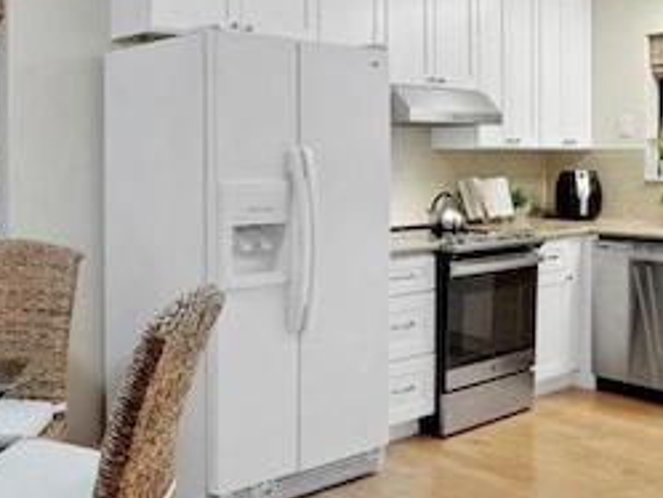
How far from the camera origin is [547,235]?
4984 millimetres

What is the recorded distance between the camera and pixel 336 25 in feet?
13.4

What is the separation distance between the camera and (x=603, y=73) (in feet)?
19.0

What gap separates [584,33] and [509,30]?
2.75ft

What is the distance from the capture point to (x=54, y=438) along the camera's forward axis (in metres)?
2.78

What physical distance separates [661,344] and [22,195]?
3464mm

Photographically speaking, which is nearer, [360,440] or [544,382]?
[360,440]

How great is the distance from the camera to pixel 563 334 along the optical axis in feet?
17.2

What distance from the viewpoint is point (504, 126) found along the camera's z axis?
5202mm

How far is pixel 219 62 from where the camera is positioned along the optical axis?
3083 mm

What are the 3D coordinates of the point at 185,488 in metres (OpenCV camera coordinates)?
(-0.56, 0.91, 3.33)

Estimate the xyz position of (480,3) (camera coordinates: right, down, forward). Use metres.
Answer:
(0.78, -1.32, 4.95)

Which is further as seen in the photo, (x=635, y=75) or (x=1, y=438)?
(x=635, y=75)

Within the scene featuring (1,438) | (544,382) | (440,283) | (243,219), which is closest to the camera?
(1,438)

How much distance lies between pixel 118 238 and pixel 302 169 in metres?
0.80

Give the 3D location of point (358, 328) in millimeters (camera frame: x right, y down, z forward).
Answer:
(94, 328, 3715)

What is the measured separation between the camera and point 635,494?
3.75 m

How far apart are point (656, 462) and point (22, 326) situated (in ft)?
9.26

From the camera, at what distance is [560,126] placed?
562cm

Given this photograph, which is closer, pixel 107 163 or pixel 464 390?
pixel 107 163

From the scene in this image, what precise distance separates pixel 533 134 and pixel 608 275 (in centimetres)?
90

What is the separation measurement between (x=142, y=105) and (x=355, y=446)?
5.36 ft

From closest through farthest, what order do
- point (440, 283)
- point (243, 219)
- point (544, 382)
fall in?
point (243, 219) → point (440, 283) → point (544, 382)
